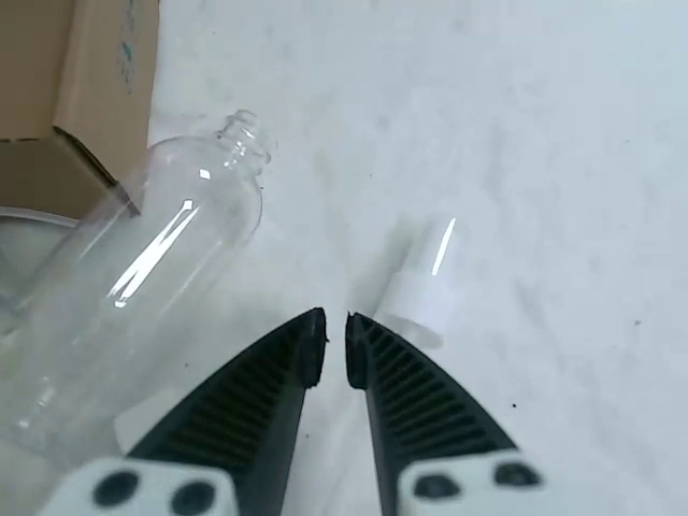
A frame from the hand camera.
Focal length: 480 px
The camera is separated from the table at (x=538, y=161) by 201 millimetres.
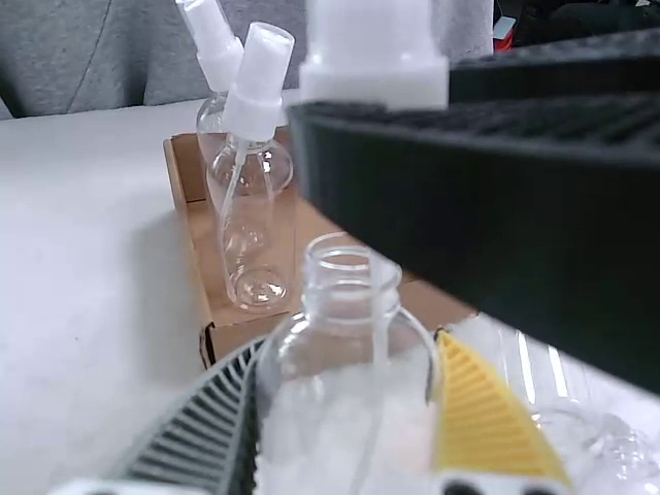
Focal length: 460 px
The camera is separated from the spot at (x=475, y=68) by 94 millimetres.
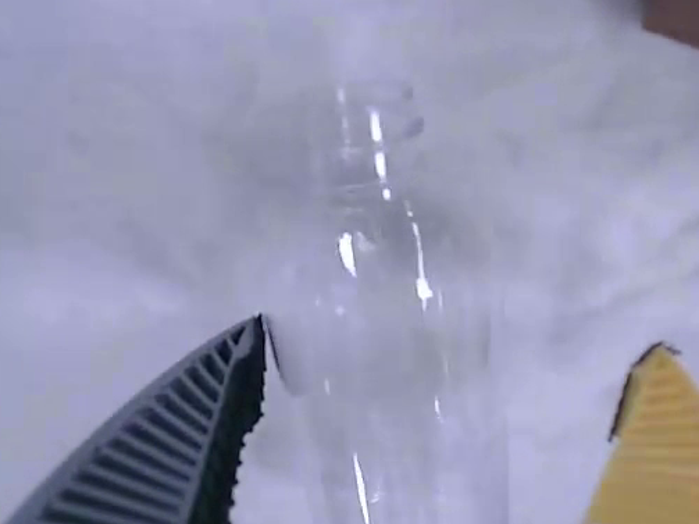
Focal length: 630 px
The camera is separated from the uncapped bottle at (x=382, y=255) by 137 millimetres.
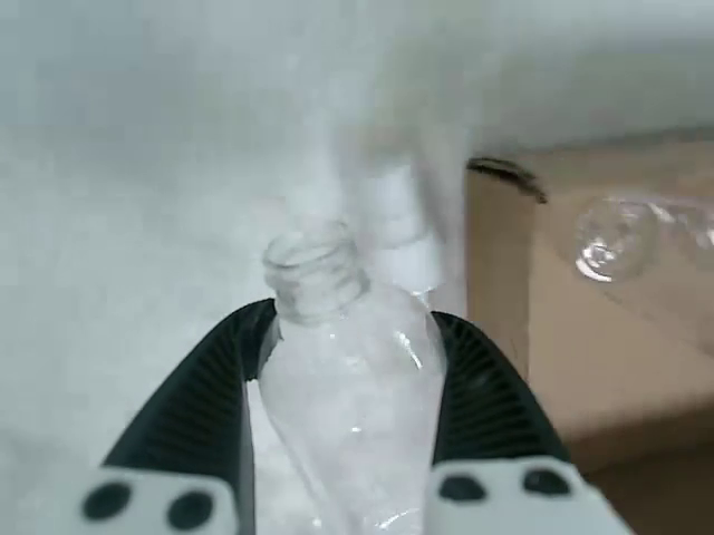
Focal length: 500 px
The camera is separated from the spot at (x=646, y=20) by 154 millimetres.
